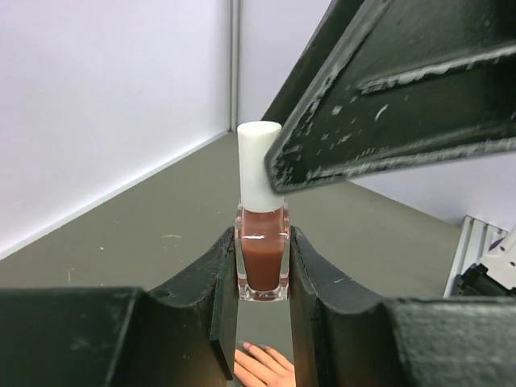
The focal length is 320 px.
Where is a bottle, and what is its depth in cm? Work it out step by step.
Pixel: (262, 226)
Opposite edges: (262, 121), (262, 300)
Size in the image = 300 − 121 = 179 px
Actual size ≈ 6.8 cm
Distance = focal length × actual size / size in the image = 320 × 6.8 / 179 = 12.2 cm
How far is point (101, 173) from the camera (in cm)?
73.4
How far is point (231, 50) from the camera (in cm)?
90.8
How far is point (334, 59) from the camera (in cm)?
8.1
